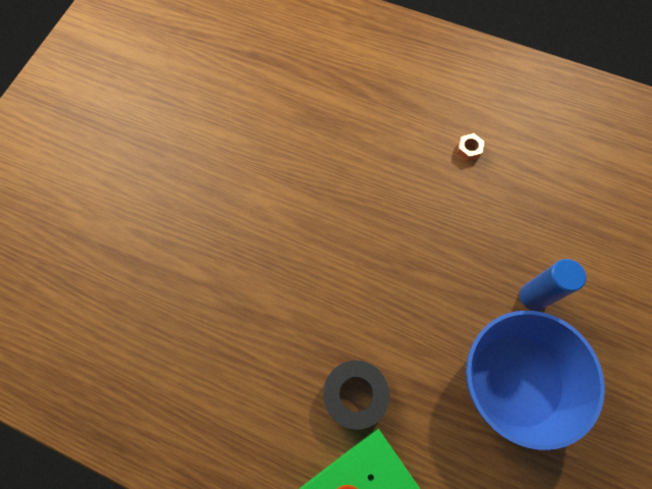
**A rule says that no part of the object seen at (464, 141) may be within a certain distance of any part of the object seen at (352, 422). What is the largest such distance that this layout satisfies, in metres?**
0.256

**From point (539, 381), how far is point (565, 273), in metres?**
0.119

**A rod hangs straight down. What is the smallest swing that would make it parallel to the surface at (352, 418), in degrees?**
90

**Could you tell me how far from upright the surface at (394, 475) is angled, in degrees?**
90

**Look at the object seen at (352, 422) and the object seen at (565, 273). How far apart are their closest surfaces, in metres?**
0.164

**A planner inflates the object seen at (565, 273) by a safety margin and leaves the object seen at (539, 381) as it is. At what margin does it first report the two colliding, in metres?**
0.014

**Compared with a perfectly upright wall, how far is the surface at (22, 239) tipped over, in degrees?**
90

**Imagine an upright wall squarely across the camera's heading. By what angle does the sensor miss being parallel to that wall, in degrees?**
71

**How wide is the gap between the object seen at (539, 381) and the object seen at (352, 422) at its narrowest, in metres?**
0.072

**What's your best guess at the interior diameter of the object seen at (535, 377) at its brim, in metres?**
0.113

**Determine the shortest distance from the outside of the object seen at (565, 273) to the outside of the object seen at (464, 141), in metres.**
0.152

